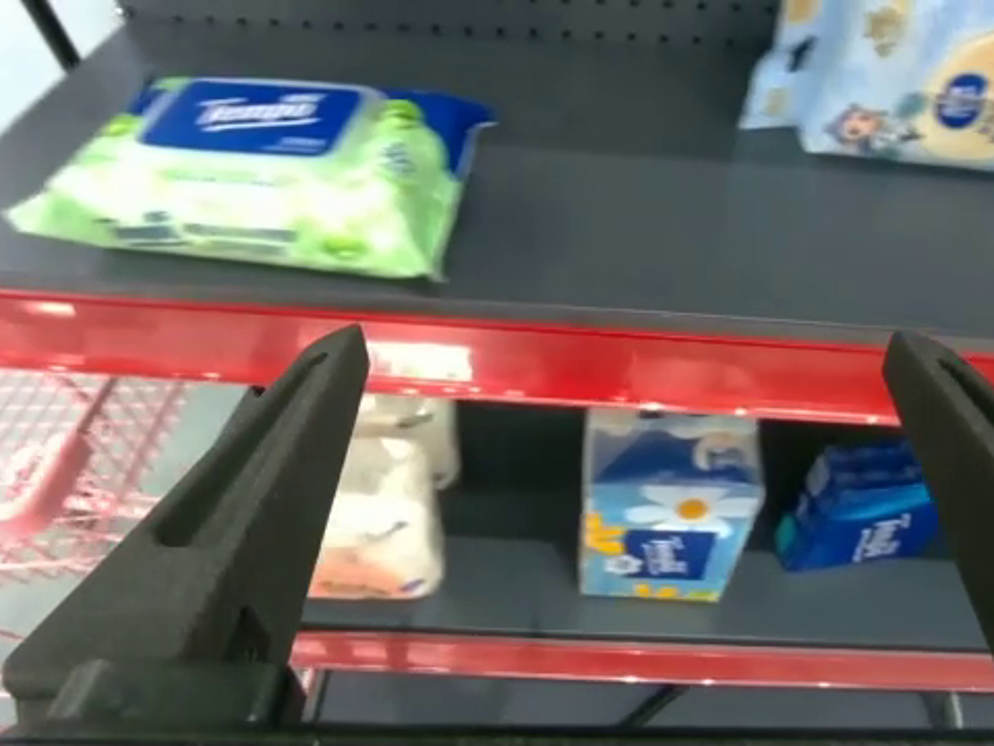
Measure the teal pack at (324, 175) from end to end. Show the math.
True size ≈ 17.6 cm
Edges: (82, 150), (461, 190)
Apparent size = sqrt((461 - 82)^2 + (190 - 150)^2) = 381 px
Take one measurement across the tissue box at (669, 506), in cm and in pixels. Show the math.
True size ≈ 13.7 cm
Edges: (584, 502), (757, 511)
Apparent size = sqrt((757 - 584)^2 + (511 - 502)^2) = 173 px
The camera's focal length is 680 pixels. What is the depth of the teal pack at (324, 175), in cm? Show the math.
Depth = focal length * true size / apparent size = 680 * 17.6 / 381 = 31.4 cm
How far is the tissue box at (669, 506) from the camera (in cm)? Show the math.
Depth = focal length * true size / apparent size = 680 * 13.7 / 173 = 53.8 cm
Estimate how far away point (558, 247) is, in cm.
34.8
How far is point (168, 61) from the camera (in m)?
0.488
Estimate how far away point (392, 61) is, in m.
0.487
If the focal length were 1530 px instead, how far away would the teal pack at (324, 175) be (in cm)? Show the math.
Depth = focal length * true size / apparent size = 1530 * 17.6 / 381 = 70.7 cm
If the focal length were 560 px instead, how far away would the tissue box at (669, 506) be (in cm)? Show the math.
Depth = focal length * true size / apparent size = 560 * 13.7 / 173 = 44.3 cm
